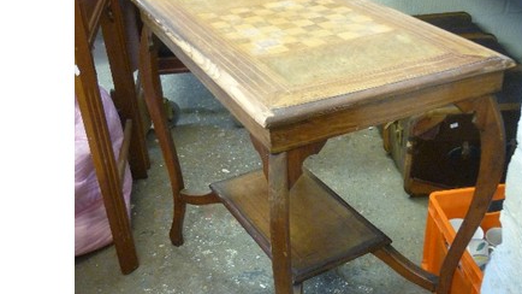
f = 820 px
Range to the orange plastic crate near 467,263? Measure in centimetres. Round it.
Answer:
approximately 185 cm
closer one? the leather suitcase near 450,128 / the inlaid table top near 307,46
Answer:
the inlaid table top
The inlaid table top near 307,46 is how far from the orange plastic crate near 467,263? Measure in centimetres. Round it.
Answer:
approximately 64 cm
